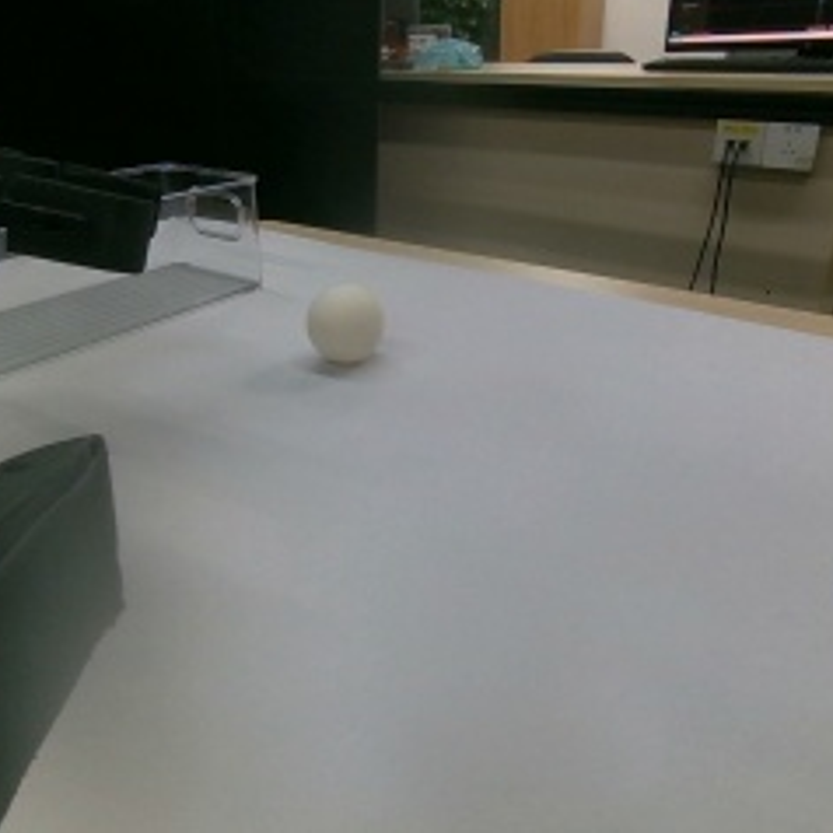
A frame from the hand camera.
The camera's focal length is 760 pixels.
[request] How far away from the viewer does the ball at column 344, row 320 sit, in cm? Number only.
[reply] 37.8
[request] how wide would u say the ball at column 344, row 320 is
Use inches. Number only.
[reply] 1.5
